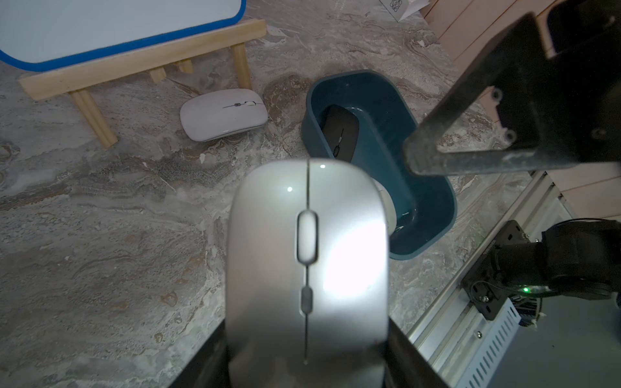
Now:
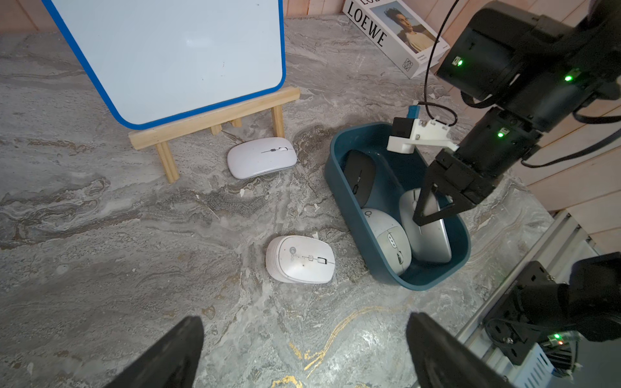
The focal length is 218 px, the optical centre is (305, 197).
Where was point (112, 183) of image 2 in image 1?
[22, 149]
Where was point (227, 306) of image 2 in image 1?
[192, 290]
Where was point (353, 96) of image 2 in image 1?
[333, 40]
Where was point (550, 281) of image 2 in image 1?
[525, 239]
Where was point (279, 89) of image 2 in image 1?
[238, 22]
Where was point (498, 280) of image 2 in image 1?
[477, 240]
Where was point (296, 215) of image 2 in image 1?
hidden
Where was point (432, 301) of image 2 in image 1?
[414, 267]
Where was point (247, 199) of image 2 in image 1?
[209, 166]
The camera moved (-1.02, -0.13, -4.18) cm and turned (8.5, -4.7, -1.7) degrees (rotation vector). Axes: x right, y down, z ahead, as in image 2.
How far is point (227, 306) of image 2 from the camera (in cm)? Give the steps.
In image 1: (192, 290)
Lens distortion: small, but non-square pixels can throw off triangulation
Estimated depth ≈ 26.9 cm
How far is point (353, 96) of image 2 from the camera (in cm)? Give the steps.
In image 1: (333, 40)
Lens distortion: small, but non-square pixels can throw off triangulation
Estimated depth ≈ 47.7 cm
